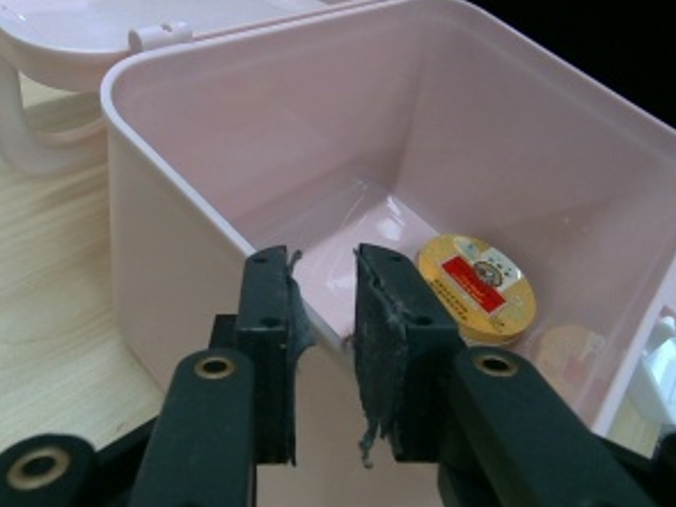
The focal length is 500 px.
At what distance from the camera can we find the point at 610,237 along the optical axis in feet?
0.88

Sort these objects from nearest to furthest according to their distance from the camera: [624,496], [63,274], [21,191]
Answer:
[624,496]
[63,274]
[21,191]

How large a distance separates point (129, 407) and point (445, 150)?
0.23 metres

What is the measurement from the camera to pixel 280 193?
0.885ft

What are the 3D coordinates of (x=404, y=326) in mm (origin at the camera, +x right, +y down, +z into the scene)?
(10, 11, 77)

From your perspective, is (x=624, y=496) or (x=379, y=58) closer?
(x=624, y=496)

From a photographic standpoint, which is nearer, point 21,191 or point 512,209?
point 21,191

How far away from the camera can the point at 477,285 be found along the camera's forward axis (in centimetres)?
28.9

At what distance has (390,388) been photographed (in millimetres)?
81

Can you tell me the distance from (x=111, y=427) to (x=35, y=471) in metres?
0.16

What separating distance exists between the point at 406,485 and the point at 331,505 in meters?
0.05

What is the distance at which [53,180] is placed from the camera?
26.4cm

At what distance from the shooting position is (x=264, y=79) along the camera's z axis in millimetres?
207

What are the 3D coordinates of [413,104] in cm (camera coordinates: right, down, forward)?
(4.5, -9.1, 30.9)

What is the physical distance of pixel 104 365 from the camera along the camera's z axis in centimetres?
21.1

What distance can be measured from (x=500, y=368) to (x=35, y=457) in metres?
0.06

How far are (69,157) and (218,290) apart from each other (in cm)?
20.1

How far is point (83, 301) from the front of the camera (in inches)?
8.89

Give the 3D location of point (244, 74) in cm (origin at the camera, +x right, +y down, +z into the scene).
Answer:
(-3.8, -7.2, 19.6)

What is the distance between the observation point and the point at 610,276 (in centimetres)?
26.9

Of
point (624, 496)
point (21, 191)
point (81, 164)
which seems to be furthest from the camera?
point (81, 164)

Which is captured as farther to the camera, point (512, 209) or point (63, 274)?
point (512, 209)

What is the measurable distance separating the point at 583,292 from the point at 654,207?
5.5cm
